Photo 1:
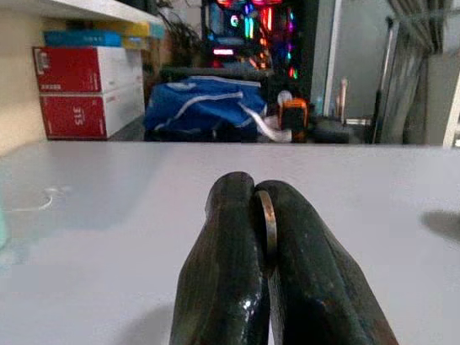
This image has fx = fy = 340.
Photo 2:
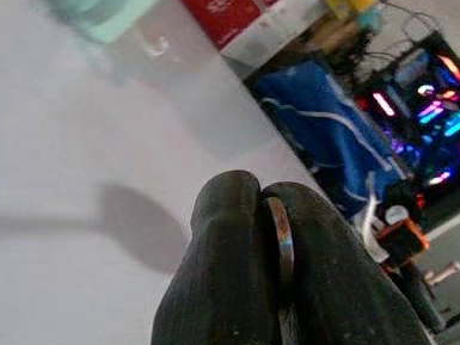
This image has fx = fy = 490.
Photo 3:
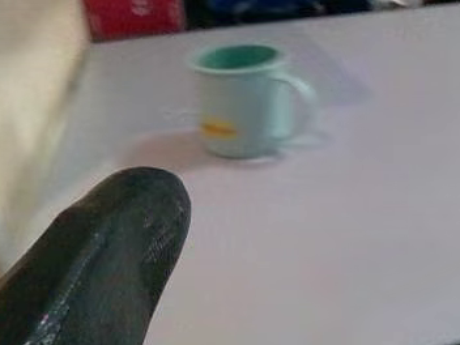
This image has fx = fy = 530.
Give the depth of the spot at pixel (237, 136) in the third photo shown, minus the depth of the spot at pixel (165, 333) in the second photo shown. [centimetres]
37.2
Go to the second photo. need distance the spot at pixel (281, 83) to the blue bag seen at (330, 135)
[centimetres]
13.5
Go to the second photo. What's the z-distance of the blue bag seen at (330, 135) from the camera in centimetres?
82.2
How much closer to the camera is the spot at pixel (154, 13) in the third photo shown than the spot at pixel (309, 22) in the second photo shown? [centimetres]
16.1
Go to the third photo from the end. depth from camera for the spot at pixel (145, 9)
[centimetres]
105.3
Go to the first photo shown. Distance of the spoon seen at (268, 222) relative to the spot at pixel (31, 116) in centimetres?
83.5
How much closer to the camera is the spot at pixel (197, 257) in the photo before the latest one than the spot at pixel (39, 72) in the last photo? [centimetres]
48.9
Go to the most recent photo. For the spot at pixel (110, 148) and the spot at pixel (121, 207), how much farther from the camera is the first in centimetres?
41.5
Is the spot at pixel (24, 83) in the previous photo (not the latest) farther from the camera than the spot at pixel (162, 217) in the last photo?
Yes.
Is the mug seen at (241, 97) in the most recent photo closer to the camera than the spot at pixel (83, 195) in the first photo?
Yes.
